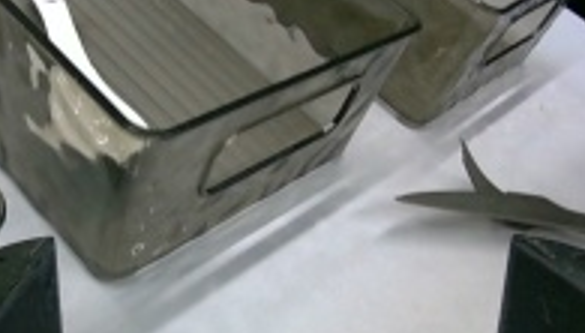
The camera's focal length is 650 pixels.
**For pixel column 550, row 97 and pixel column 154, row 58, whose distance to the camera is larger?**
I think pixel column 550, row 97.

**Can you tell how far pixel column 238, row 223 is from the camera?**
I'd say 273 mm.

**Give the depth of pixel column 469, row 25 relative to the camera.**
I'd say 328 mm.

